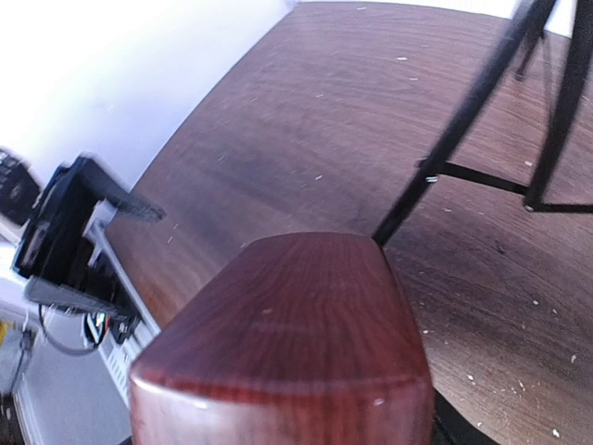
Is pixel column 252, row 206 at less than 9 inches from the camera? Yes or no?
No.
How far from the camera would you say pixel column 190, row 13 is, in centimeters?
52.9 centimeters.
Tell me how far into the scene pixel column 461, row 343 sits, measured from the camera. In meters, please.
0.243 meters.
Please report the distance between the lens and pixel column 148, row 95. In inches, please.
21.7 inches.
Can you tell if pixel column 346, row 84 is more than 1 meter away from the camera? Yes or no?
No.
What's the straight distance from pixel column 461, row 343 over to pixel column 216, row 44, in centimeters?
70.2 centimeters.
